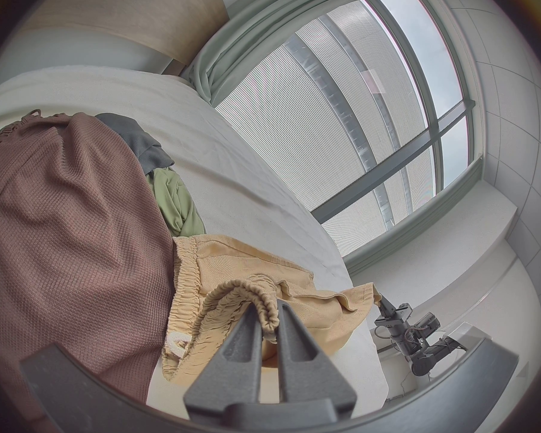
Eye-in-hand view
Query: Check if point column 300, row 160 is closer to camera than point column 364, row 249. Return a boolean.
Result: true
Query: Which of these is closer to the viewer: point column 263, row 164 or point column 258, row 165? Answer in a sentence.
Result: That would be point column 258, row 165.
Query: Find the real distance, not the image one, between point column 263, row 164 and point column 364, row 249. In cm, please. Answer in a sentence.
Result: The distance is about 155.4 centimeters.
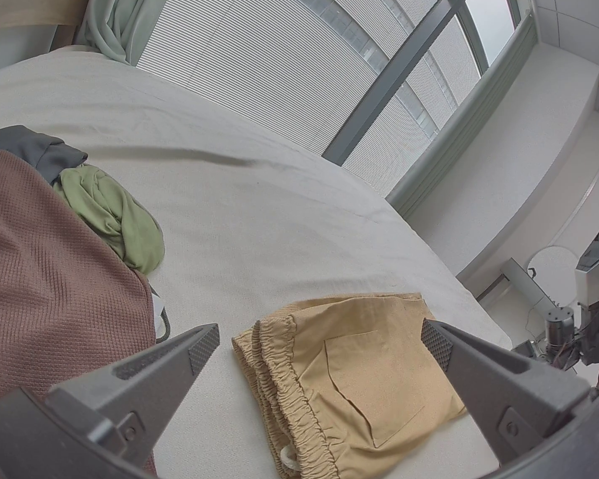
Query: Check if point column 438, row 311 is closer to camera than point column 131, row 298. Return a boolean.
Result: false
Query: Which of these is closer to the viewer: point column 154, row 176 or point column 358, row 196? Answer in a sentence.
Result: That would be point column 154, row 176.
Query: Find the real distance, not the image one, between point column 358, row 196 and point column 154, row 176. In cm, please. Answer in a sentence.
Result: The distance is about 87.4 centimeters.
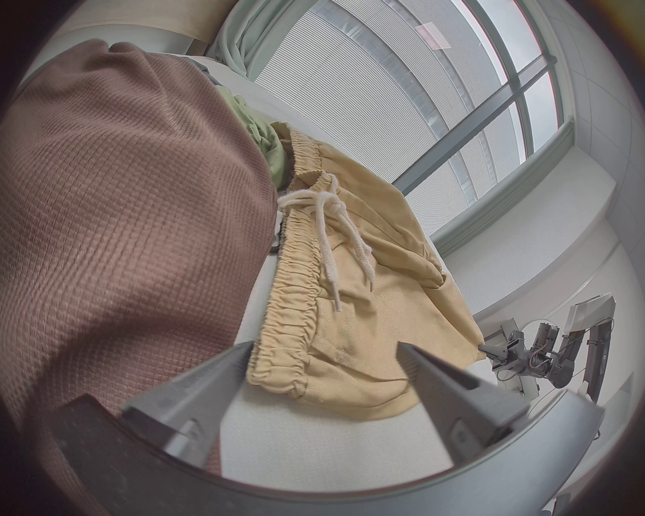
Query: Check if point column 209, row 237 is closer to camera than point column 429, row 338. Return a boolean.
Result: true
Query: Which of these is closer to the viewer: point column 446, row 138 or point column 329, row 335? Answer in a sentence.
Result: That would be point column 329, row 335.
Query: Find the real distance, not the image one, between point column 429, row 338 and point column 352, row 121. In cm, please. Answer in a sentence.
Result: The distance is about 124.5 centimeters.
